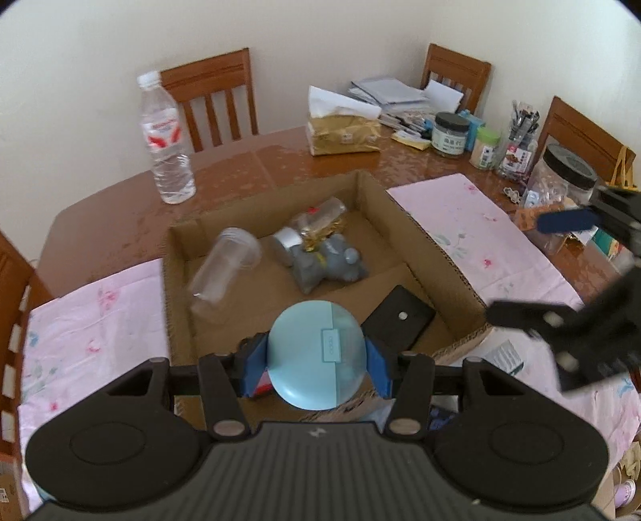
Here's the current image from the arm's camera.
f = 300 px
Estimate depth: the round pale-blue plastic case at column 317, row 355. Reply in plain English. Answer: In camera coordinates, the round pale-blue plastic case at column 317, row 355 has a depth of 5.2 in.
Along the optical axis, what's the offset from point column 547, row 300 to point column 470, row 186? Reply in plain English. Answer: Taking point column 547, row 300 as the reference, point column 470, row 186 is farther away by 6.1 in.
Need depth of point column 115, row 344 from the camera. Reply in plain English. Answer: Point column 115, row 344 has a depth from the camera of 10.9 in.
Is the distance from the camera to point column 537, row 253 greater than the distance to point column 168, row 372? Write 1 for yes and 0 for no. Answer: 1
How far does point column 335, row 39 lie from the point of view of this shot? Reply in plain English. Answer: From the lens, point column 335, row 39 is about 39.6 in away.
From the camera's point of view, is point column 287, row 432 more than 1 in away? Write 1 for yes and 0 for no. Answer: 1
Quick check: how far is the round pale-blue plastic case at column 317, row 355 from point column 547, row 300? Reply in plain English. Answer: As the crow flies, the round pale-blue plastic case at column 317, row 355 to point column 547, row 300 is 13.5 in.
